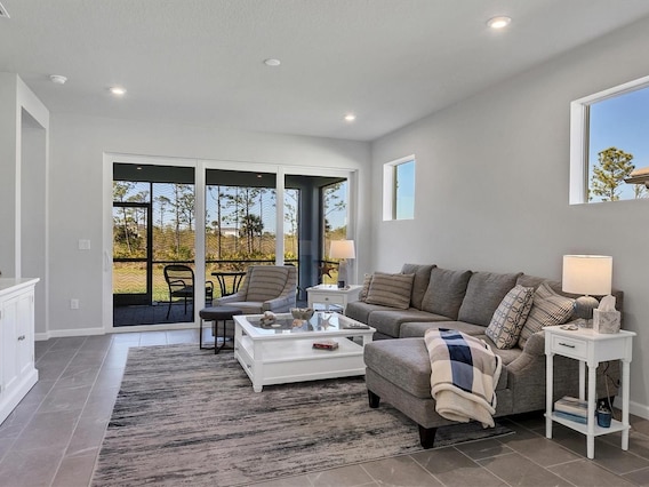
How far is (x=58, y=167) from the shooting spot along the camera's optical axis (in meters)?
5.48

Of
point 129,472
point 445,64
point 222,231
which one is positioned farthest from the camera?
point 222,231

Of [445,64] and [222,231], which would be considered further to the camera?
[222,231]

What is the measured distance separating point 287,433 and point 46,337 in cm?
395

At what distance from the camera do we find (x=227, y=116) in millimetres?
5547

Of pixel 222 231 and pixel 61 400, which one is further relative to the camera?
pixel 222 231

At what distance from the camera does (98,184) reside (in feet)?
18.6

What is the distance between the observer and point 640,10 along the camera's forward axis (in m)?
2.93

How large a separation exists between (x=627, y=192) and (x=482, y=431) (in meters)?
2.03

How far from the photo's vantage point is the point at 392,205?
261 inches

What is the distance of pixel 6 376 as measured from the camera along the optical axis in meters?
3.12

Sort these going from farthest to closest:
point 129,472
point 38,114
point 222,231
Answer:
1. point 222,231
2. point 38,114
3. point 129,472

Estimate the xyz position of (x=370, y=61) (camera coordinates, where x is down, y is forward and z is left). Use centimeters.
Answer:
(-153, 381, -39)

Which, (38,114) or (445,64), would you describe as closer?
(445,64)

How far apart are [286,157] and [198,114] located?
1436 millimetres

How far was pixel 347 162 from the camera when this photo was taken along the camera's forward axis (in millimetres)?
6868

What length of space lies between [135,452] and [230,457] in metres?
0.55

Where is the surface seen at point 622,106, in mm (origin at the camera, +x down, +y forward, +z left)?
(-1020, 3366, -2225)

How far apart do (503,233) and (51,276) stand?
16.9 feet

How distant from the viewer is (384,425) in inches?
115

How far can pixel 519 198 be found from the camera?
412cm

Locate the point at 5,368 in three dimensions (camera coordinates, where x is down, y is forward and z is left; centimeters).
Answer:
(85, 310, 216)

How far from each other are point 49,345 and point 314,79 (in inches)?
159
